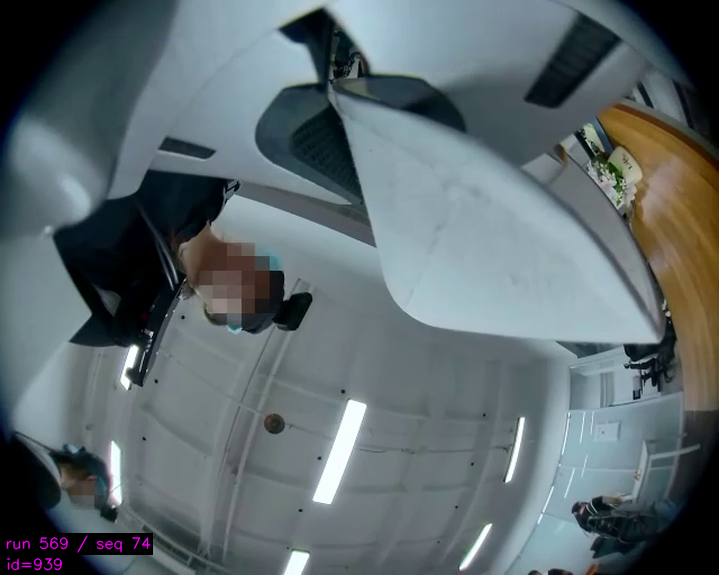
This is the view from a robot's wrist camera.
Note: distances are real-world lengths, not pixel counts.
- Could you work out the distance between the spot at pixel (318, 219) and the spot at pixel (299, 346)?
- Approximately 1.63 meters
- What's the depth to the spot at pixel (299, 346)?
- Approximately 2.14 meters
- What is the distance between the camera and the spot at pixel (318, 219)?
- Approximately 1.51 meters
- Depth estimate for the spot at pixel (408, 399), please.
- Approximately 2.25 meters
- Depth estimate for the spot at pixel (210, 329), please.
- Approximately 1.84 meters
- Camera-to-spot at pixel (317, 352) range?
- Approximately 2.19 meters
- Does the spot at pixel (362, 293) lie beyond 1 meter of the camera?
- Yes
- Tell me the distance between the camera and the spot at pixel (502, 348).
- Approximately 2.62 meters
